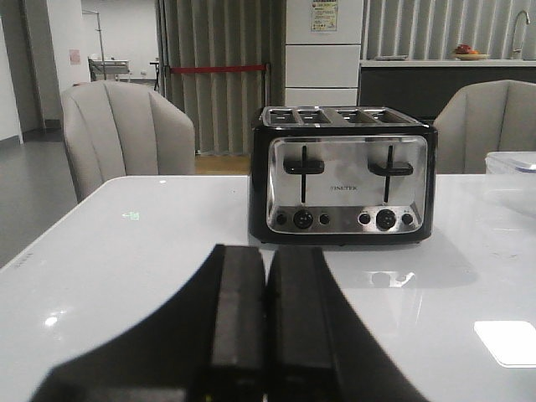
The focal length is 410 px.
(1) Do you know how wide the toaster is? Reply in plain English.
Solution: Somewhere near 25.1 cm.
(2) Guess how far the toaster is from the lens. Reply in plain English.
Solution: 56.1 cm or so.
